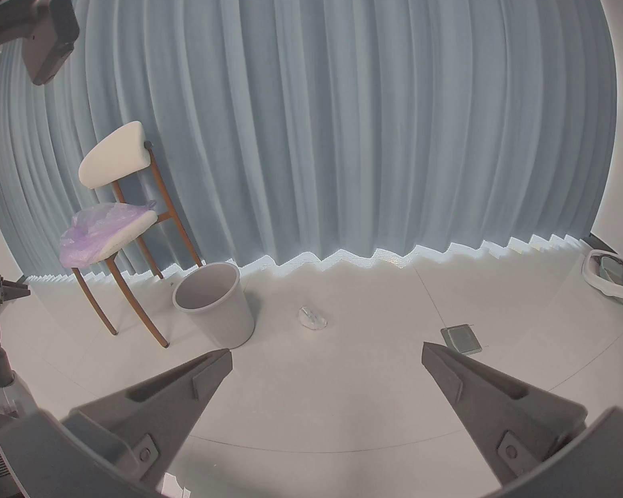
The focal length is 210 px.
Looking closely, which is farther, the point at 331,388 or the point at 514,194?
the point at 514,194

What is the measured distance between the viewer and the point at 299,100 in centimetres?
65.3

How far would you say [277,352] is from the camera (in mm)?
655

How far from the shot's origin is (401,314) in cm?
71.0

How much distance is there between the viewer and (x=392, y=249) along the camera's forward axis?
0.97 metres

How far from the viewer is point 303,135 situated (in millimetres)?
732

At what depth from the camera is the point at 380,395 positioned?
484 millimetres

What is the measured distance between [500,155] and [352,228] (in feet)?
2.56

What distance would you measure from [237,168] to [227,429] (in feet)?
3.01

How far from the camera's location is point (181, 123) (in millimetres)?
701

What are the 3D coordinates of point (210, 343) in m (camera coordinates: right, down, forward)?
(-0.385, 0.351, 0.710)

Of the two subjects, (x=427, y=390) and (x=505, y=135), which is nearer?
(x=427, y=390)

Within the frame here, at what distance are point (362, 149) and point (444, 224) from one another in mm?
513

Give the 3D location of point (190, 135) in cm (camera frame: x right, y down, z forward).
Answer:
(-50.9, -46.9, 74.3)

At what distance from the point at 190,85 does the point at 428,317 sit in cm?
123.5

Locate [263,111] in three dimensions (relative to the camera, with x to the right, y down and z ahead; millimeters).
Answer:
(-185, -506, 686)

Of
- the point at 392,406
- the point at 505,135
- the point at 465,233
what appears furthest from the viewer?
the point at 465,233

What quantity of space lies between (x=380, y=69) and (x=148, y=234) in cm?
131.5

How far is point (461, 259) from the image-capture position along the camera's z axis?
91.1 cm

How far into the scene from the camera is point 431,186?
79.1 centimetres

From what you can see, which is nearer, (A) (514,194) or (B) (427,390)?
(B) (427,390)

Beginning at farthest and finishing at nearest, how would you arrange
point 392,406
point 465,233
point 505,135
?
point 465,233 → point 505,135 → point 392,406

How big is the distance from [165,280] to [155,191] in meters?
0.54
